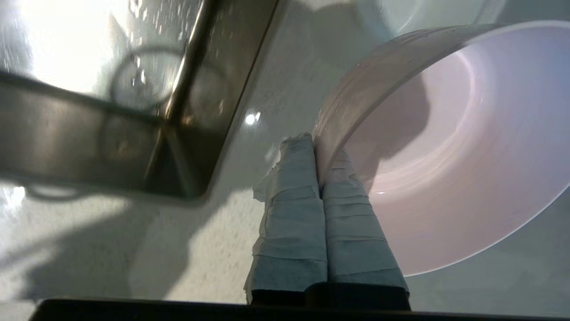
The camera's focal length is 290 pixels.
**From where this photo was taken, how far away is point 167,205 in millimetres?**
256

